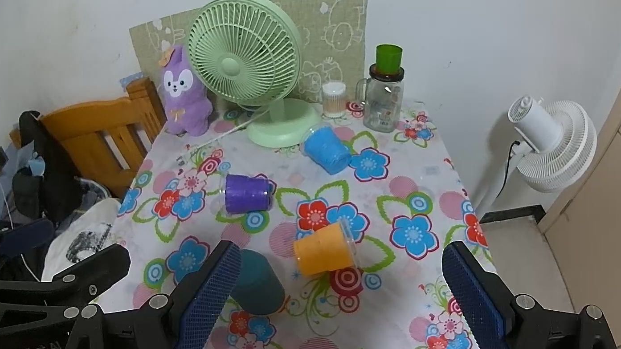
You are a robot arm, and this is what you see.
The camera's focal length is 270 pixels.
Which direction word would guide someone correctly about where the white fan is relative to the purple plush toy, right or left?

Right.

From the camera's view, to catch the purple plush toy before it topples sideways into the blue cup located at x=321, y=144, put the support on its right or left side?

Right.

If I'm looking into the lens and want the blue cup located at x=321, y=144 moved next to the white fan, do I move it to my right or left?

Left.

If the photo were rotated 90 degrees clockwise, which would be further right: the purple plush toy or the orange cup located at x=329, y=249?

The purple plush toy.

